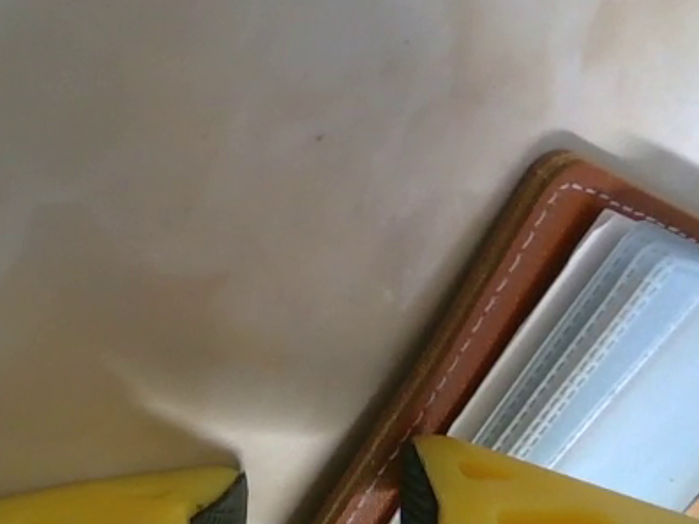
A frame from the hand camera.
Prompt: Where along the depth axis is the surface at (472, 290), counting from the camera?
Response: 8.1 cm

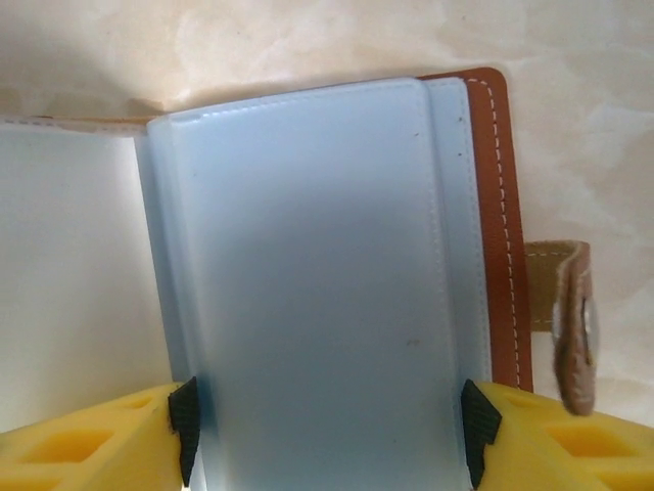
Prompt: Where along the depth axis is the surface at (42, 431), counting from the camera?
Response: 6.8 cm

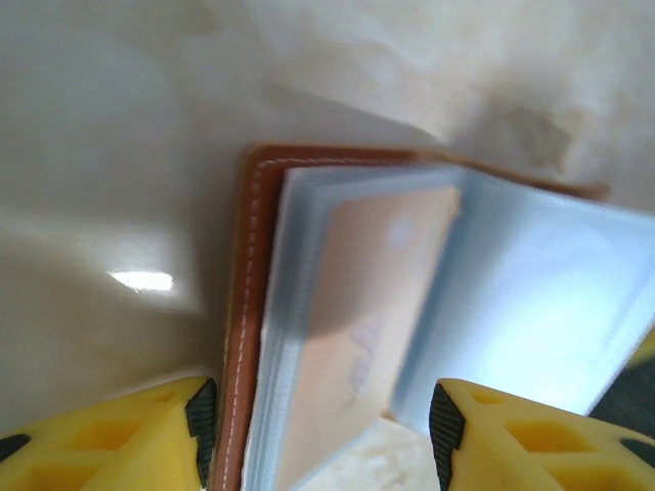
Prompt: Where along the depth axis is the orange card located at (374, 276), counting from the camera?
Response: 10.3 cm

